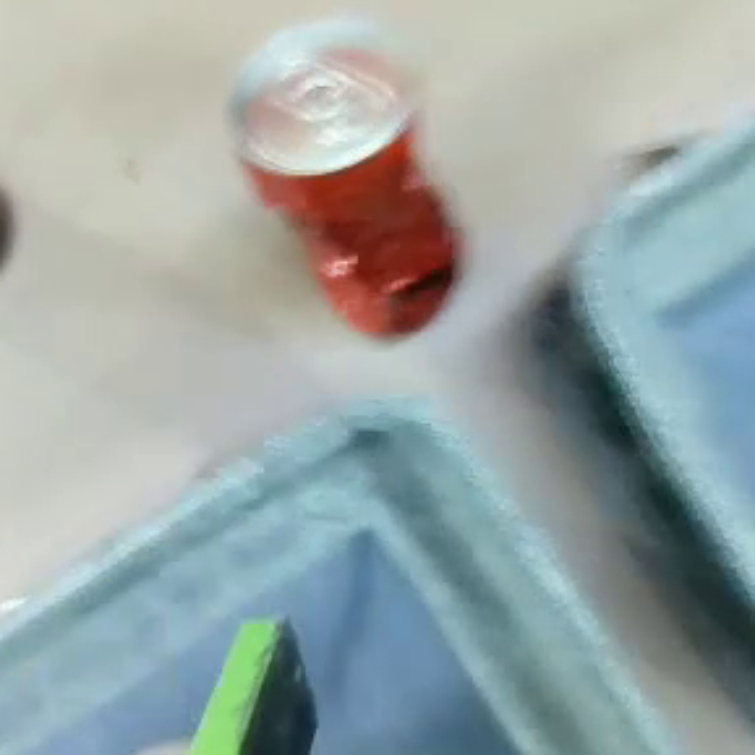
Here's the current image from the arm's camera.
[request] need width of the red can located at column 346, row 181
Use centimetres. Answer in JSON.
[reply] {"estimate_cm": 4.3}
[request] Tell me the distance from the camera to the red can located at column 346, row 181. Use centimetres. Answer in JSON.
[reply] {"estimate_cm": 24.3}
